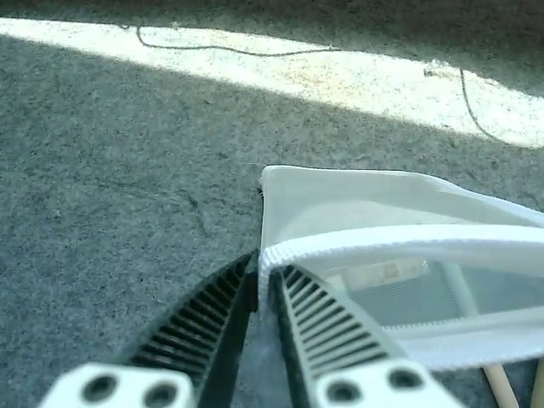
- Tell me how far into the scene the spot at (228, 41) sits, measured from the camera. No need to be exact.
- 36 centimetres.
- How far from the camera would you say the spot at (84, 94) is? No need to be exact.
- 34 centimetres.
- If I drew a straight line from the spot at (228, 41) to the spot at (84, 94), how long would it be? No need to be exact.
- 14 centimetres.
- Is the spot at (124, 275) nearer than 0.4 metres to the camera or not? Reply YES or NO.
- YES.
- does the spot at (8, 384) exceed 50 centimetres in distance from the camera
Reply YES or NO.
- NO.
